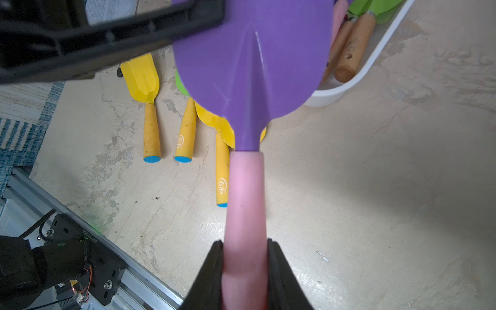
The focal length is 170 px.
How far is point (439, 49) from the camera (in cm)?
21.5
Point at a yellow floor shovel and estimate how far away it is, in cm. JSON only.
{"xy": [140, 84], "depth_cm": 32.8}
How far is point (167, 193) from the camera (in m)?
0.300
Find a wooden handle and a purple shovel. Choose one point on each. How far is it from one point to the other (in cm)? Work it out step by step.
Wooden handle: at (350, 59), depth: about 18.7 cm
Purple shovel: at (250, 68), depth: about 8.3 cm
Gap in the image plane: about 12.4 cm
Depth gap = 18.7 - 8.3 = 10.4 cm
Total distance = sqrt(gap in the image plane^2 + depth gap^2) = sqrt(12.4^2 + 10.4^2) = 16.2 cm
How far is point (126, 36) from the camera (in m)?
0.072
